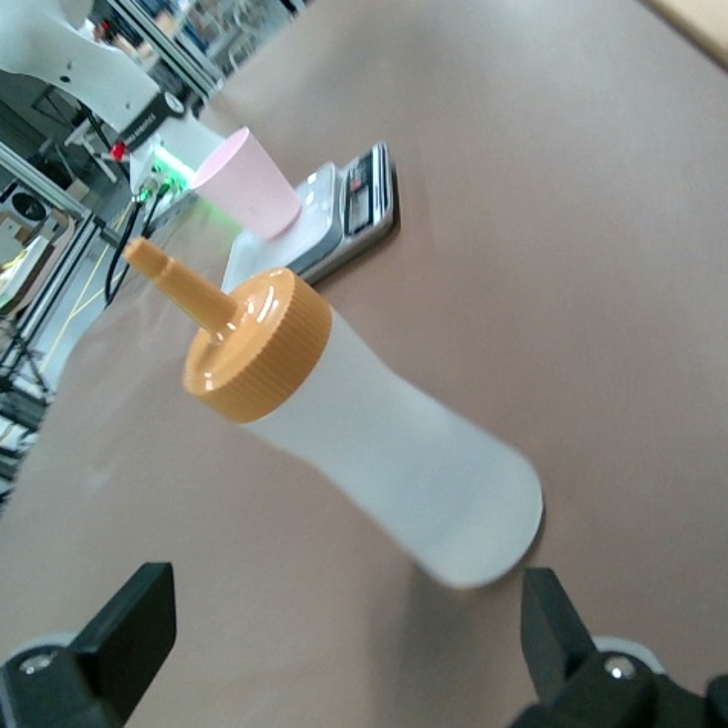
How long is the pink cup, as best you can tell?
[1] 936 mm [2] 211 mm [3] 100 mm [4] 445 mm
Answer: [3]
Does the pink cup have a width larger than 30 mm?
[1] Yes [2] No
Answer: [1]
Can you tell me whether the pink cup or the bottle is closer to the camera?
[1] the bottle [2] the pink cup
Answer: [1]
How far away does the kitchen scale sit from the point where this was shot?
[1] 533 mm [2] 1110 mm
Answer: [1]
